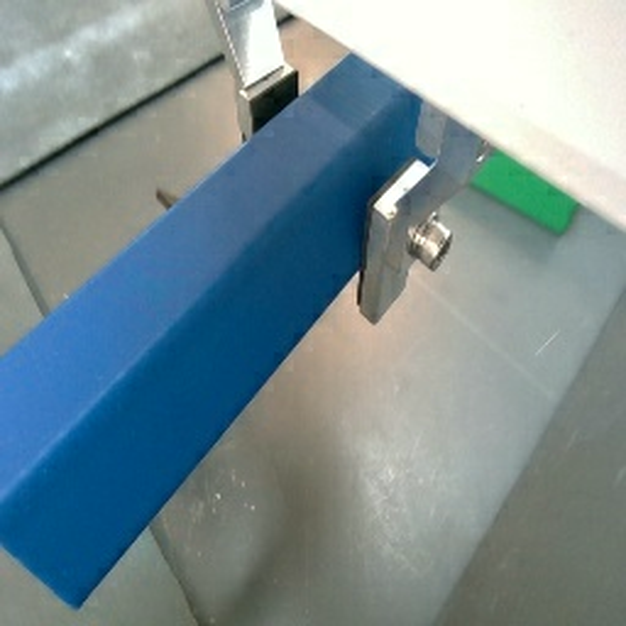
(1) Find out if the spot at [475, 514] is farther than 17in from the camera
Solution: No.
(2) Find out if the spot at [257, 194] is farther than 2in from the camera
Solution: Yes.
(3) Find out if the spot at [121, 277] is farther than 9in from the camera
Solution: No.
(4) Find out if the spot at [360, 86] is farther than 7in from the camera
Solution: No.
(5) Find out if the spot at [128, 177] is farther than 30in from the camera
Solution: No.
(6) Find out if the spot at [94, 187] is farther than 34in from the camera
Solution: No.
